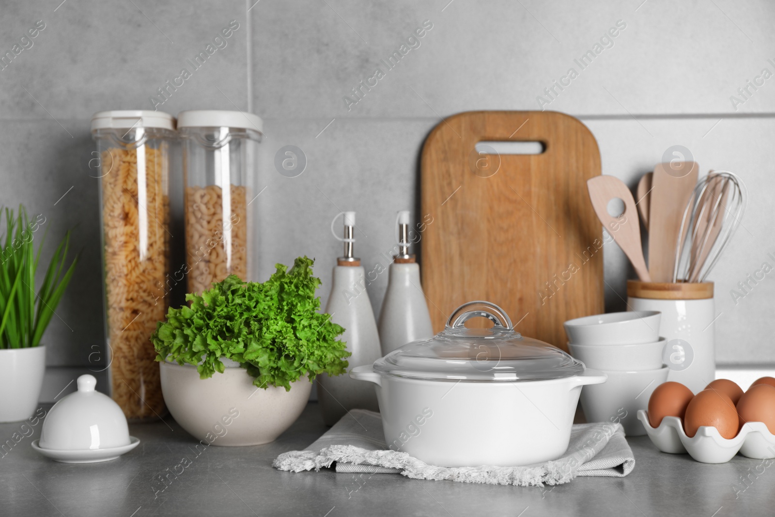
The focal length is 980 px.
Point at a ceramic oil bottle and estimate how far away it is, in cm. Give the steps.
Position in the image: (355, 334)
Edge pixels: (344, 415), (353, 211)
Size in pixels = √((353 − 344)² + (415 − 211)²) = 204 px
True size ≈ 22.6 cm
Depth = focal length × true size / size in pixels = 980 × 22.6 / 204 = 108.6 cm
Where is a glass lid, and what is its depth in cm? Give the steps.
Position in the image: (480, 352)
Edge pixels: (378, 360), (583, 366)
Size in pixels = √((583 − 378)² + (366 − 360)²) = 205 px
True size ≈ 19.1 cm
Depth = focal length × true size / size in pixels = 980 × 19.1 / 205 = 91.3 cm
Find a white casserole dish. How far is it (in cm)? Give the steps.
Position in the image: (477, 395)
Edge pixels: (349, 373), (603, 381)
Size in pixels = √((603 − 349)² + (381 − 373)²) = 254 px
True size ≈ 22.8 cm
Depth = focal length × true size / size in pixels = 980 × 22.8 / 254 = 88.0 cm
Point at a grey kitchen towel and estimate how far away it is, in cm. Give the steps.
Position in the image: (378, 459)
Edge pixels: (278, 456), (631, 459)
Size in pixels = √((631 − 278)² + (459 − 456)²) = 353 px
True size ≈ 32.8 cm
Depth = focal length × true size / size in pixels = 980 × 32.8 / 353 = 91.1 cm
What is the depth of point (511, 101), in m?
1.231
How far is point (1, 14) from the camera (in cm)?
123.9
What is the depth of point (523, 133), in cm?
121.0
